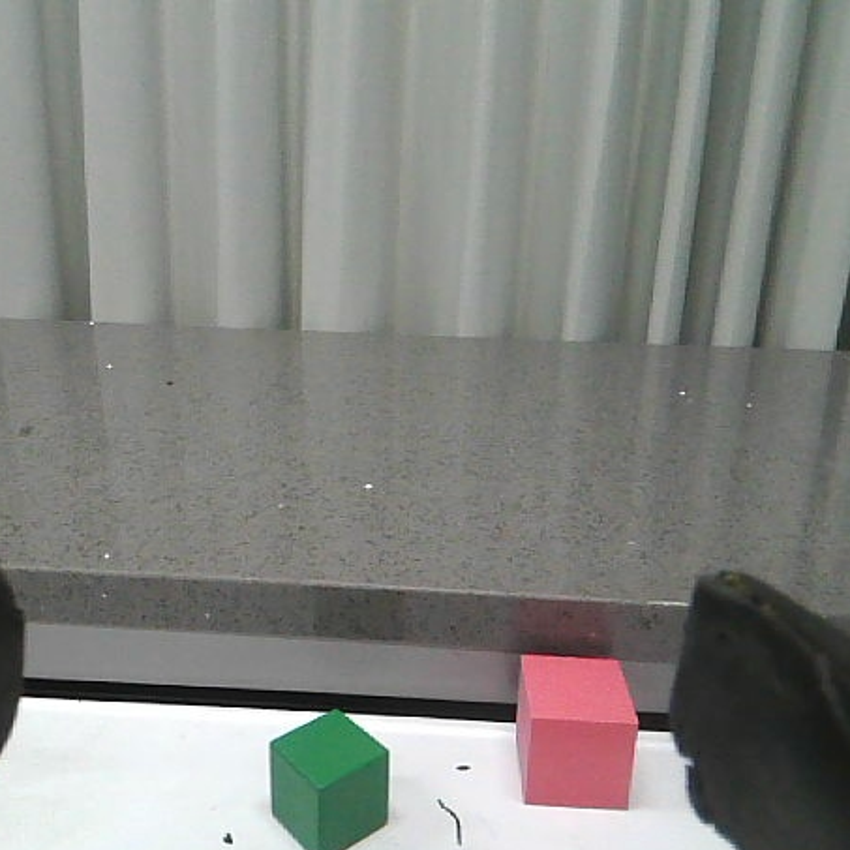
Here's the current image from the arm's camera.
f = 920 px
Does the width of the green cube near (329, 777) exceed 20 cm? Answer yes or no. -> No
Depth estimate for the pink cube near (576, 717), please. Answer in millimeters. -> Around 515 mm.
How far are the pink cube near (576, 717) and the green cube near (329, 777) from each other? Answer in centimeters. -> Roughly 14.2 cm.
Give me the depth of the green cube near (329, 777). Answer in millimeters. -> It's roughly 484 mm from the lens.
